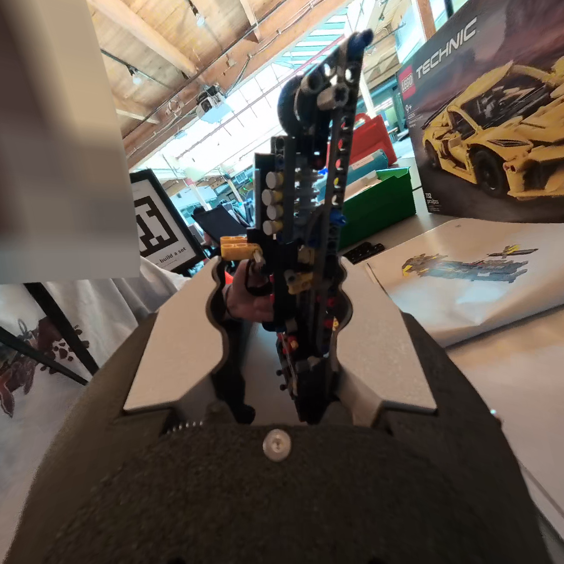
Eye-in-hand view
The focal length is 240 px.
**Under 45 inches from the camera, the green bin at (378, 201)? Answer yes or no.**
Yes.

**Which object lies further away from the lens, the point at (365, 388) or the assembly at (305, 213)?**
The assembly at (305, 213).

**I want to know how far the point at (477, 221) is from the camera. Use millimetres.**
372 millimetres.

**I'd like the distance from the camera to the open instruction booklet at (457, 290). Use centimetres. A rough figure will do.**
25 centimetres.

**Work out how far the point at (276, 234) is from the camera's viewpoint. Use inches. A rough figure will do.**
5 inches.

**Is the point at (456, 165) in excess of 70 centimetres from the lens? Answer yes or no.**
No.

